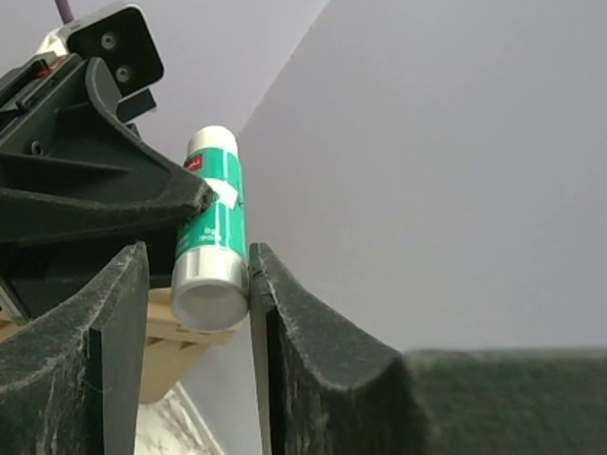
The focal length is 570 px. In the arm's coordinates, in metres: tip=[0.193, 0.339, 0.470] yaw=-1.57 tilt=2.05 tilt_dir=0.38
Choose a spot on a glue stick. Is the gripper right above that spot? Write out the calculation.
Glue stick: pixel (213, 215)
Where the gripper would land: (198, 256)
Gap right in the picture ≈ -0.002 m
Gap up in the picture ≈ 0.011 m
Picture right, in the arm's axes = (cos(yaw), sin(yaw)) = (cos(-1.57), sin(-1.57)) = (0.001, -1.000)
Picture up, in the arm's axes = (-sin(yaw), cos(yaw)) = (1.000, 0.001)
Move = gap right × picture right + gap up × picture up = -0.002 × (0.001, -1.000) + 0.011 × (1.000, 0.001) = (0.011, 0.002) m
Target = tip + move = (0.193, 0.339) + (0.011, 0.002) = (0.204, 0.341) m
Length of the move = √(0.011² + 0.002²) = 0.011 m
Lined up (within 0.02 m)? 0.011 < 0.02, so yes
